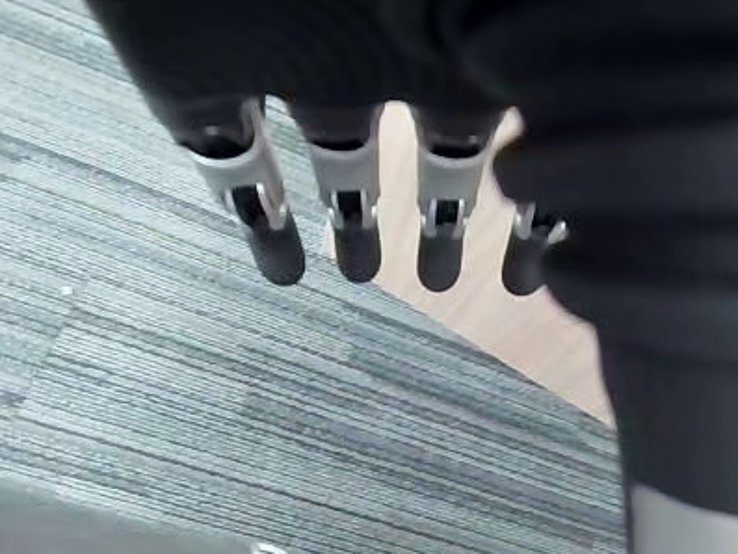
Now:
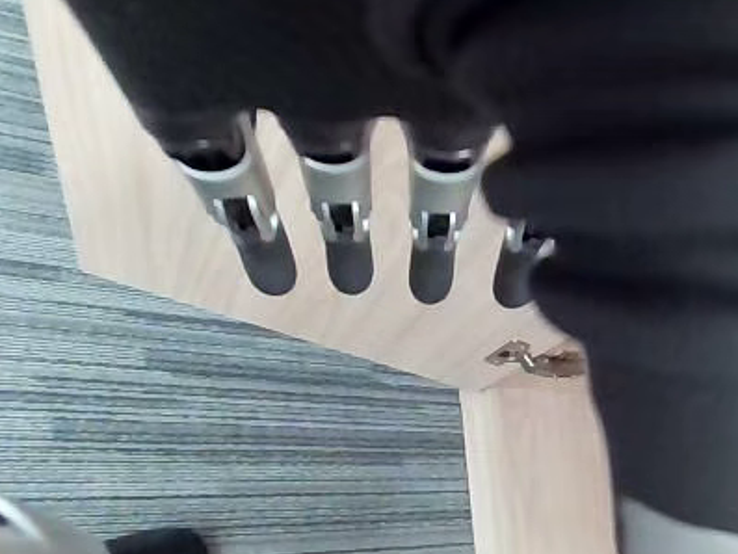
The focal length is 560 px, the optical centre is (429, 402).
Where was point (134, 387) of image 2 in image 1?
[331, 381]
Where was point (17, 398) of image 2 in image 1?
[221, 363]
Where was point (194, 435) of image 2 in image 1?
[375, 448]
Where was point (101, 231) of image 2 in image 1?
hidden
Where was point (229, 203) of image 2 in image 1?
on the gripper
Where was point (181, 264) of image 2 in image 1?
hidden
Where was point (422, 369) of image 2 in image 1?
hidden
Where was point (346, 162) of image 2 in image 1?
moved
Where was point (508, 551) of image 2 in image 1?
out of view
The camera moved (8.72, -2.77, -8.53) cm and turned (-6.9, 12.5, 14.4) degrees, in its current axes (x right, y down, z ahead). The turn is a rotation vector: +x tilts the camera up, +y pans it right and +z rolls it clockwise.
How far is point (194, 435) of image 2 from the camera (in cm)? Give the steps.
Match in image 1: (375, 448)
Lens distortion: small
With the camera's turn undone = (375, 448) rotated by (6.9, -12.5, -14.4) degrees = (254, 410)
Parallax in x = 254 − 194 = 60 px
Pixels from centre = 254 − 429 = -175 px
Depth = (focal length × move right − pixels from centre × move ahead) / parallax = (560 × 8.72 − (-175) × (-8.53)) / 60 = (4883.2 − 1492.75) / 60 = 3390.45 / 60 = 56.5 cm
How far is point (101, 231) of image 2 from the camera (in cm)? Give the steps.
Match in image 1: hidden, so can't triangulate
Depth ≈ 43.5 cm
